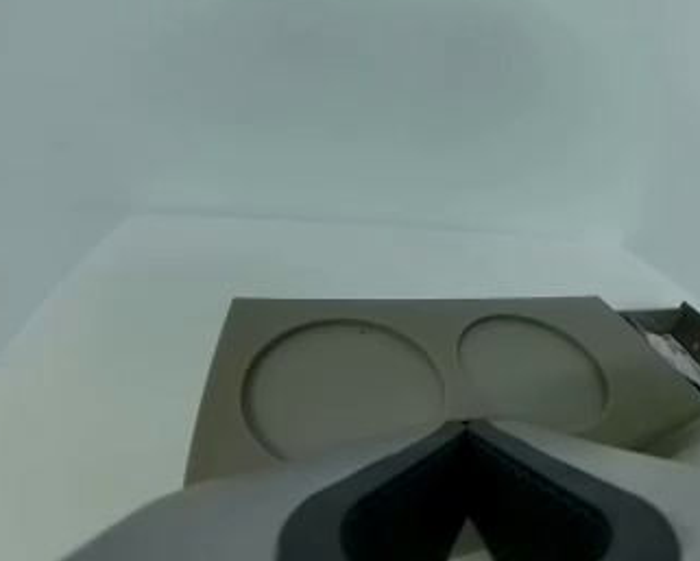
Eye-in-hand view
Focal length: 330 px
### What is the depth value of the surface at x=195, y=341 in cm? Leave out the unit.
25.1

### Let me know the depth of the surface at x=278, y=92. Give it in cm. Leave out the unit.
36.0

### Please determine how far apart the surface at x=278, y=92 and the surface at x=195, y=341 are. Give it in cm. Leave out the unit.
27.8

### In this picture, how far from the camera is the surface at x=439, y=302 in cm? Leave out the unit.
18.6

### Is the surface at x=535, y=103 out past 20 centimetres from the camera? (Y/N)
Y

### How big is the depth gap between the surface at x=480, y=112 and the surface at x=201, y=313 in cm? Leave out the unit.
9.3

